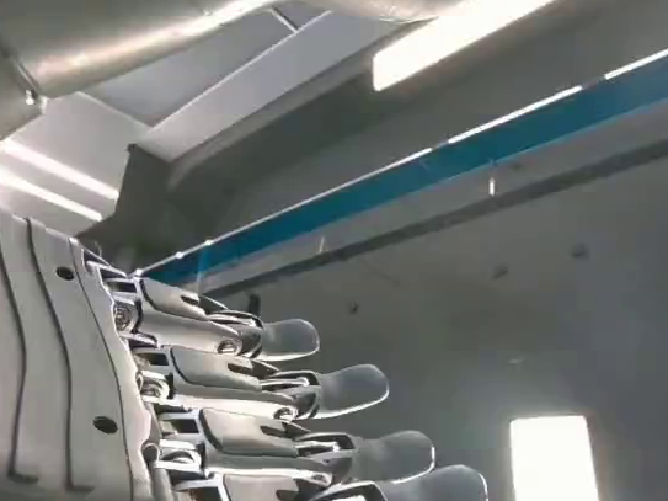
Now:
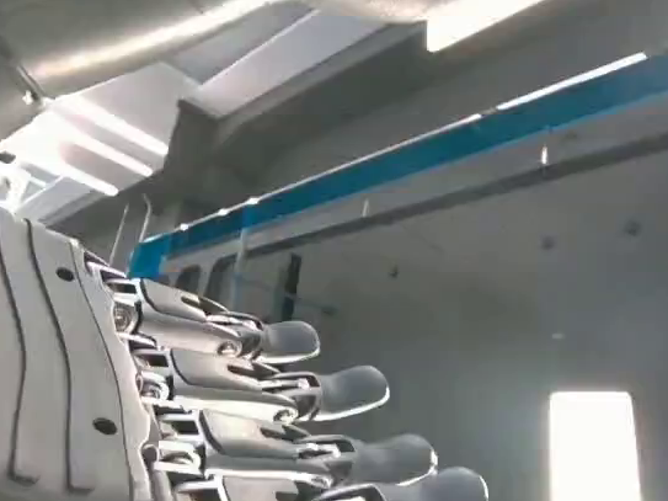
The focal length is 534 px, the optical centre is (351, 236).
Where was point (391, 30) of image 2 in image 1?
[339, 69]
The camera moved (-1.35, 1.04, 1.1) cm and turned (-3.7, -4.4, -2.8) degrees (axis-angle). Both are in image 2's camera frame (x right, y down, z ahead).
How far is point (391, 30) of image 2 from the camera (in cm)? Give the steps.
Match in image 1: (339, 69)
Lens distortion: small
Without the rotation = (339, 69) rotated by (3.7, 4.4, 2.8) degrees = (389, 31)
Shift in x = 389 - 391 = -2 px, too small to triangulate
Depth ≈ 300.5 cm
